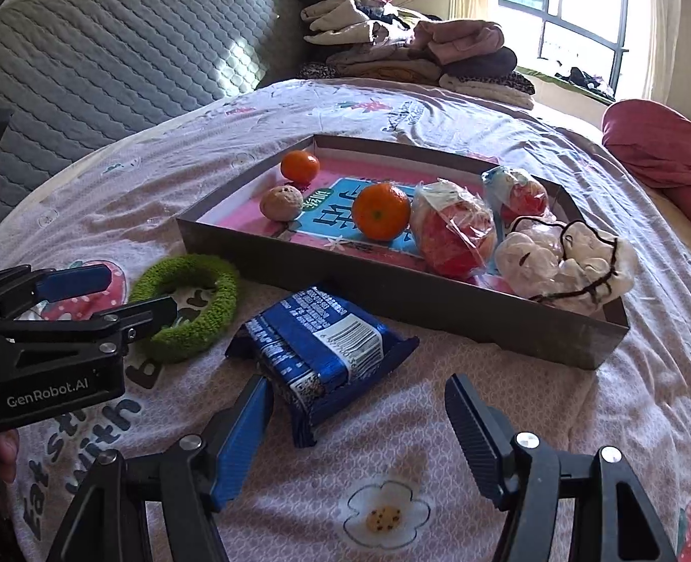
| the spot at pixel 141,477 depth | 5.8 centimetres. |
| depth offset the spot at pixel 611,320 relative to the spot at pixel 580,438 | 3.1 centimetres. |
| 3D distance between the spot at pixel 611,320 and the spot at pixel 423,527 | 15.8 centimetres. |
| the spot at pixel 270,214 vs the spot at pixel 462,260 depth delta | 7.0 centimetres. |
| sensor-to-spot at pixel 423,527 distance | 8.8 centimetres. |
| the spot at pixel 240,303 depth estimate | 17.6 centimetres. |
